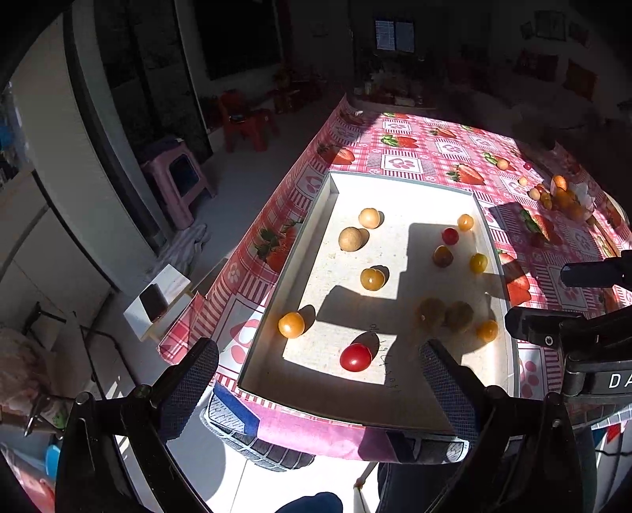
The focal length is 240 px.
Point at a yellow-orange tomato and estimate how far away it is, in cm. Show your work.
Pixel: (290, 324)
Opposite edges: (280, 333), (302, 318)
Size in pixels = √((302 − 280)² + (333 − 318)²) = 27 px
Physical size ≈ 2.1 cm
Distance from the camera = focal length × physical size / size in pixels = 240 × 2.1 / 27 = 18.7 cm
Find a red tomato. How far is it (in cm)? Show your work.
Pixel: (356, 357)
Opposite edges: (344, 369), (366, 347)
Size in pixels = √((366 − 344)² + (369 − 347)²) = 31 px
Physical size ≈ 2.3 cm
Distance from the camera = focal length × physical size / size in pixels = 240 × 2.3 / 31 = 17.8 cm
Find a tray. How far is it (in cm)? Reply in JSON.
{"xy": [299, 373], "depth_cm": 18.0}
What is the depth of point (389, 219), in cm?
28.9
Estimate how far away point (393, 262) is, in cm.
24.5
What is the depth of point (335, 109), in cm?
49.3
